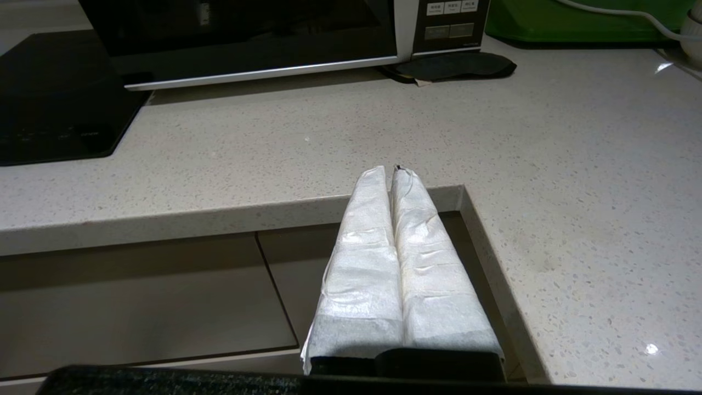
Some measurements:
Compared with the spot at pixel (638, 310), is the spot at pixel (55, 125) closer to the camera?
no
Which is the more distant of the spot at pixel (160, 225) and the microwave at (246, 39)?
the microwave at (246, 39)
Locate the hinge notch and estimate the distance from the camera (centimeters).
not visible
